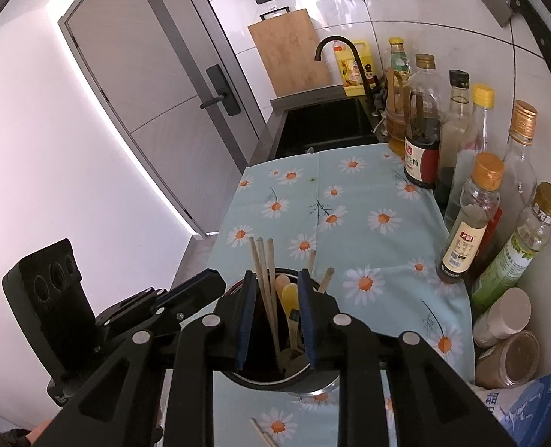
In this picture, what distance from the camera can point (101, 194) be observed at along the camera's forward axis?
110.4 cm

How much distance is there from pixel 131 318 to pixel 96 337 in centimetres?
3.8

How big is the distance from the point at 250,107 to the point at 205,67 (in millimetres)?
303

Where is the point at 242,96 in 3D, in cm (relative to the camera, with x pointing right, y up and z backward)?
(-15.5, 59.9, -96.4)

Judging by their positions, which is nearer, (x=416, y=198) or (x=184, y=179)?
(x=416, y=198)

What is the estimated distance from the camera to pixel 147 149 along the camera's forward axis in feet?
4.166

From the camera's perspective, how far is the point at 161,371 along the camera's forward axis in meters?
0.061

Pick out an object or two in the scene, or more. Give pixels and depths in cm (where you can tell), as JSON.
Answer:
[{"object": "yellow utensil", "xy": [290, 296], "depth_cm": 18.1}, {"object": "black sink", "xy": [322, 129], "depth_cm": 93.0}, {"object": "blue packet", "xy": [532, 406]}, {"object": "daisy-print cloth", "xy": [352, 212], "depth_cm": 42.1}, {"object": "dark round utensil holder", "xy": [300, 382]}]

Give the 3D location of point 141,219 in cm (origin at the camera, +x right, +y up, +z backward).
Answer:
(-92.4, 2.2, -139.9)

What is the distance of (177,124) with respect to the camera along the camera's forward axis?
112.8 cm

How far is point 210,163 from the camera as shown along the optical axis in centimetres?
131.7

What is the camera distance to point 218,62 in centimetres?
83.9

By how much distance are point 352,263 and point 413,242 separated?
0.369ft

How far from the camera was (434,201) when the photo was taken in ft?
1.174

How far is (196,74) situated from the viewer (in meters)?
0.895

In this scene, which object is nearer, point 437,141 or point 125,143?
point 437,141

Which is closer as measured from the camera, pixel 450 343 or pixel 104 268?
pixel 450 343

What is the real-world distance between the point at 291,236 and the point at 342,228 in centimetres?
9.7
